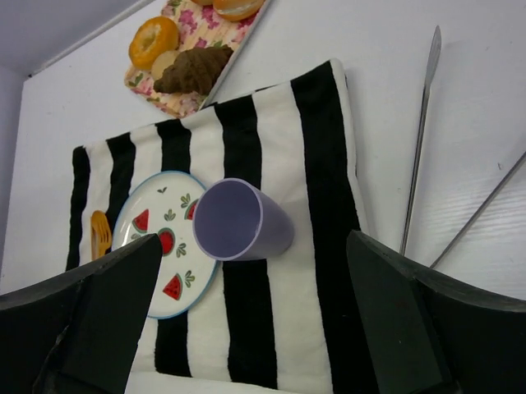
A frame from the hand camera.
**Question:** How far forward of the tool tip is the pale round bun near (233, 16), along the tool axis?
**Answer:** Around 429 millimetres

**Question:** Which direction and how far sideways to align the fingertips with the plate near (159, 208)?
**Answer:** Left by 149 millimetres

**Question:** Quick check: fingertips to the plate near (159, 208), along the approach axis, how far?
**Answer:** Around 219 millimetres

